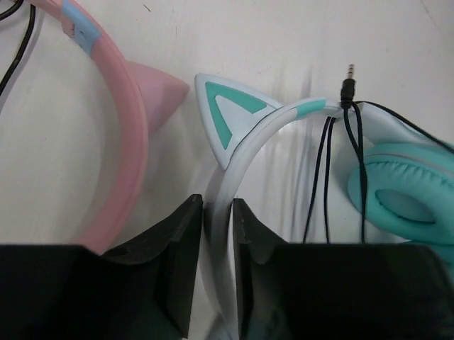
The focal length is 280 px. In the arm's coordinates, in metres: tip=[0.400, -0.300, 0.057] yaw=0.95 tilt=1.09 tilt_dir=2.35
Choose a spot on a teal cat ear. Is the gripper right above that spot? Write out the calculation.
Teal cat ear: pixel (232, 106)
Spot straight below the gripper: (215, 203)
Error right in the image: about 0.005 m
Error up in the image: about 0.052 m
Image right, in the arm's axes = (cos(yaw), sin(yaw)) = (cos(0.95), sin(0.95)) = (0.582, 0.813)
Image up, in the arm's axes = (-sin(yaw), cos(yaw)) = (-0.813, 0.582)
Move = error right * image right + error up * image up = 0.005 * (0.582, 0.813) + 0.052 * (-0.813, 0.582) = (-0.039, 0.034) m
New position = tip + move = (0.400, -0.300) + (-0.039, 0.034) = (0.361, -0.266) m
Length of the move = sqrt((-0.039)^2 + 0.034^2) = 0.052 m
Lined up (within 0.02 m)? 0.052 >= 0.02, so no
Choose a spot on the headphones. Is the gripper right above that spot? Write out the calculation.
Headphones: pixel (410, 170)
Spot straight below the gripper: (215, 203)
Error right in the image: about 0.119 m
Error up in the image: about 0.023 m
Image right, in the arm's axes = (cos(yaw), sin(yaw)) = (cos(0.95), sin(0.95)) = (0.582, 0.813)
Image up, in the arm's axes = (-sin(yaw), cos(yaw)) = (-0.813, 0.582)
Move = error right * image right + error up * image up = 0.119 * (0.582, 0.813) + 0.023 * (-0.813, 0.582) = (0.051, 0.110) m
New position = tip + move = (0.400, -0.300) + (0.051, 0.110) = (0.451, -0.190) m
Length of the move = sqrt(0.051^2 + 0.110^2) = 0.121 m
Lined up (within 0.02 m)? 0.121 >= 0.02, so no
